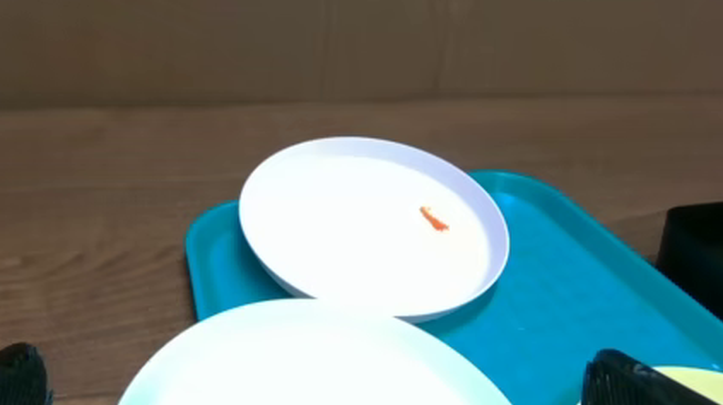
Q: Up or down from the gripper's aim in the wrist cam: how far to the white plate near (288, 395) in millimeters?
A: down by 145 mm
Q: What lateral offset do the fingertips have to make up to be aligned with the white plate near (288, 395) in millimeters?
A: left by 13 mm
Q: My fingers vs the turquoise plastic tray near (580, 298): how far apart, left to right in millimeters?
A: right by 176 mm
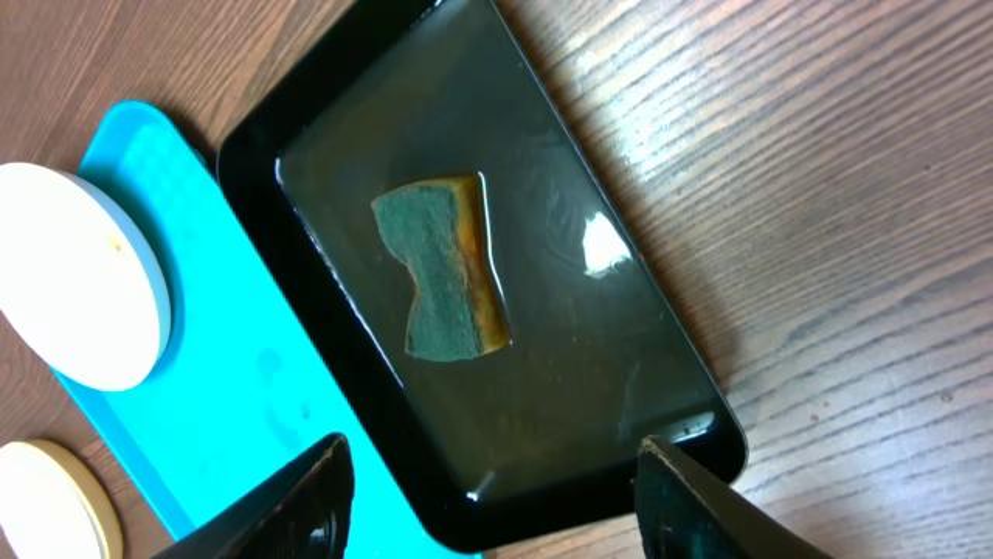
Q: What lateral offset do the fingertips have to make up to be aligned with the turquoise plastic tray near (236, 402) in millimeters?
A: left by 201 mm
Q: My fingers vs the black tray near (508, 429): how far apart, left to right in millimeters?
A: right by 8 mm
